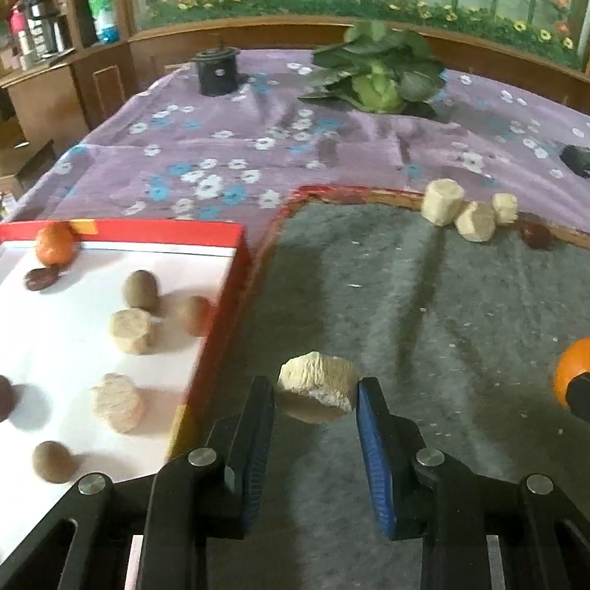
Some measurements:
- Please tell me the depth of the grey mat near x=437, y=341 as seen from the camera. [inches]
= 8.1
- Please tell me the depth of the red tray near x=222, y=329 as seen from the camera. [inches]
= 7.6
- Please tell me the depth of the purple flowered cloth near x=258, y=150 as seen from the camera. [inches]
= 13.5
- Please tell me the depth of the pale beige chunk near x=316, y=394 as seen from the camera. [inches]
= 4.5
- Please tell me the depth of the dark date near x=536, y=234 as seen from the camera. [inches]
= 9.9
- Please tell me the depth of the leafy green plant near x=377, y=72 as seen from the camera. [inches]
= 14.1
